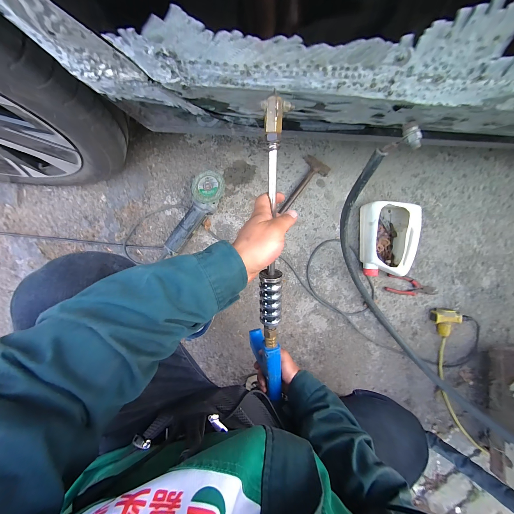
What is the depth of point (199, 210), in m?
0.632
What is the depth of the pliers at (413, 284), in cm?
73.0
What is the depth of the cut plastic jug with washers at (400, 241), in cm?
69.8
